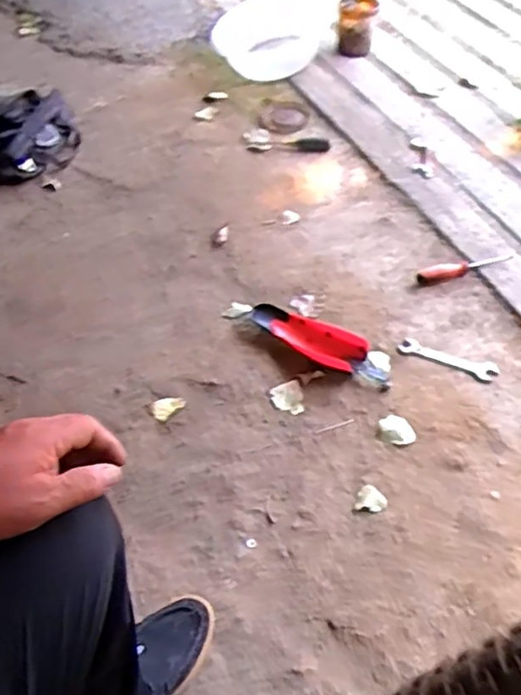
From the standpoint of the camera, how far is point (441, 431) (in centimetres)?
111.1

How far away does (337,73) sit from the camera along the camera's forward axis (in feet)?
6.13

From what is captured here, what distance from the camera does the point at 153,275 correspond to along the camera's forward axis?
1.39 m

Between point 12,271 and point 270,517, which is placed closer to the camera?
point 270,517

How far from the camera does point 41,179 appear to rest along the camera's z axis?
1607 mm

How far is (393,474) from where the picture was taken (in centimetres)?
105.1

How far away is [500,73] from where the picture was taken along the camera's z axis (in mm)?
1837

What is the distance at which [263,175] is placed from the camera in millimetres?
1598

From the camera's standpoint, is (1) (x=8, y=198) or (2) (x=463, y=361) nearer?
(2) (x=463, y=361)

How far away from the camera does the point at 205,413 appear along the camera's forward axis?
1.14 metres

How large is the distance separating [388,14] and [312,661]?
194.8 centimetres

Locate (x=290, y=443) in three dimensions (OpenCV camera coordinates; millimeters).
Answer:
(51, 165, 1100)

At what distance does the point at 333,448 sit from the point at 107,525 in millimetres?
638

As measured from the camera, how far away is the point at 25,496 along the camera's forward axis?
1.361ft

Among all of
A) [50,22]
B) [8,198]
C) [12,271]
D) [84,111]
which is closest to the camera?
[12,271]

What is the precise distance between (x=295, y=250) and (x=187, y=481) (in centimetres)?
59.3

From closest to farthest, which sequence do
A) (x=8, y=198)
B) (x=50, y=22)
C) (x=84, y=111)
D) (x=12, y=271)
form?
(x=12, y=271), (x=8, y=198), (x=84, y=111), (x=50, y=22)

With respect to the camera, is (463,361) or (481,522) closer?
(481,522)

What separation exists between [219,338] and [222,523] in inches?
15.31

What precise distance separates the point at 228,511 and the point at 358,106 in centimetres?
120.3

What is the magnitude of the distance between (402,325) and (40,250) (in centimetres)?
79.5

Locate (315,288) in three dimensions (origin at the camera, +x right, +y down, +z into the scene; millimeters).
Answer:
(114, -122, 1364)

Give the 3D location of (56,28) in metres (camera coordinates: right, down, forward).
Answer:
(-0.651, -1.017, 2.132)
